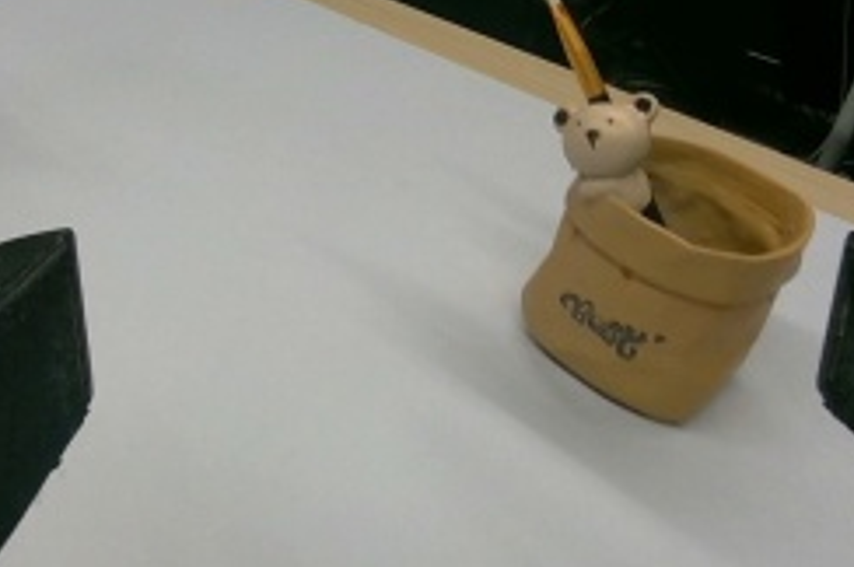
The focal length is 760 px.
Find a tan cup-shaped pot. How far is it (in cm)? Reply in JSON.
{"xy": [649, 295], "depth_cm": 24.4}
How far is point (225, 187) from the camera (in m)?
0.374
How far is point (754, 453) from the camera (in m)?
0.261
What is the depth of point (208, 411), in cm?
25.9
